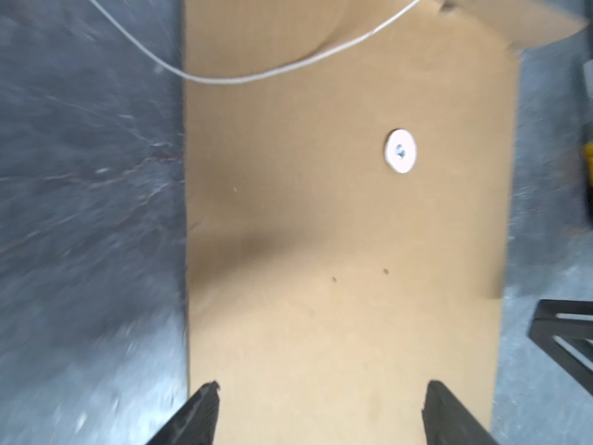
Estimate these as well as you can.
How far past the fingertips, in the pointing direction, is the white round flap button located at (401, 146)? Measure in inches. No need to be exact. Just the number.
5
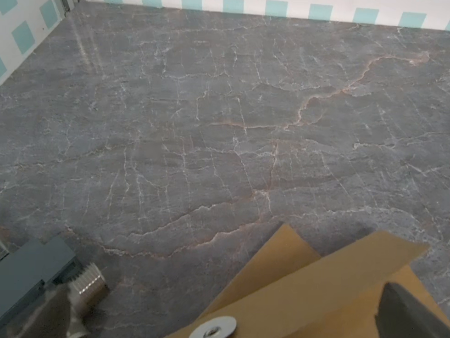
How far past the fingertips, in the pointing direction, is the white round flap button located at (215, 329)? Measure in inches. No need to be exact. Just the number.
1
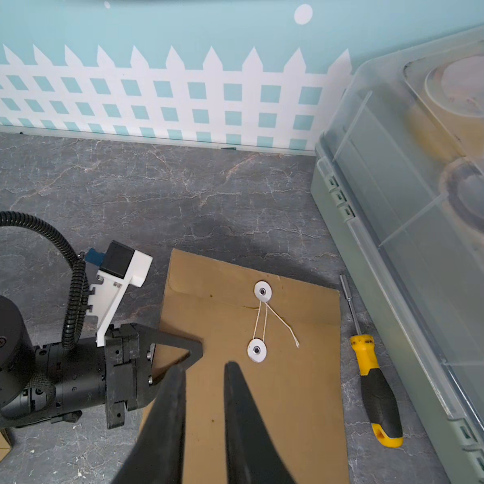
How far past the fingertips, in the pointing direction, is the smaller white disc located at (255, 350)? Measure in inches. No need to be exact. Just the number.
7
